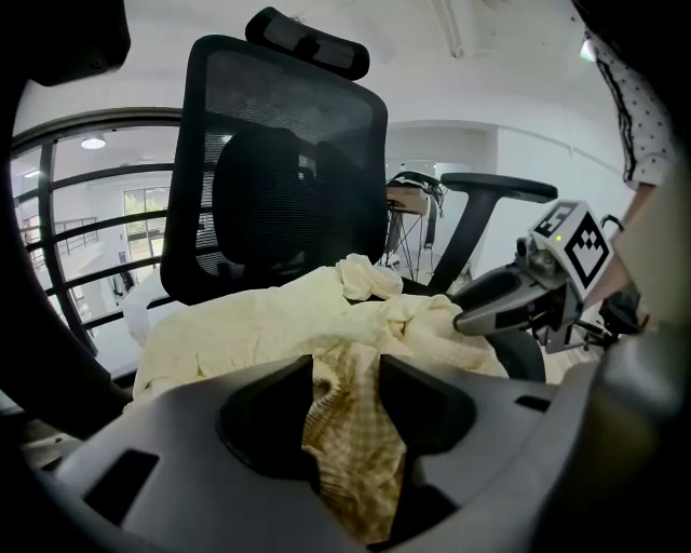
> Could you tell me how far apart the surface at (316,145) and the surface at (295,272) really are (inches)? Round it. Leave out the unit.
11
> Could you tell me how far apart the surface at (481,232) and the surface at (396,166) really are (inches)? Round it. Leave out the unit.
185
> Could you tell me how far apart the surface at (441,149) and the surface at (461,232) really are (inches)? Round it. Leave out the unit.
163
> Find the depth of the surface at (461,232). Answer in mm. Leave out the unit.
308
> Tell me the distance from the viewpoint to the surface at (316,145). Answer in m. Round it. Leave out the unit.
0.29
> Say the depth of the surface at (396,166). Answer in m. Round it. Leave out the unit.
3.83
